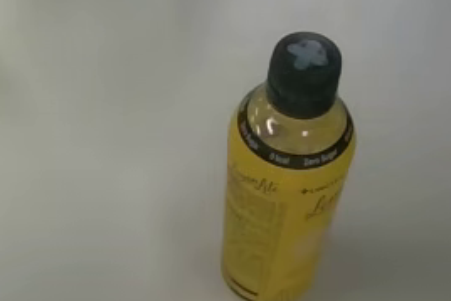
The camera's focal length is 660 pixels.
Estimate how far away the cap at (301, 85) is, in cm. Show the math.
Physical size ≈ 3.6 cm
Edges: (295, 117), (312, 33)
Size in pixels = √((312 − 295)² + (117 − 33)²) = 86 px
Distance = focal length × physical size / size in pixels = 660 × 3.6 / 86 = 27.6 cm
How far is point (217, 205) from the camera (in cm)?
47.8
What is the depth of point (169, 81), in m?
0.535
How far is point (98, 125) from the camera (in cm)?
51.3
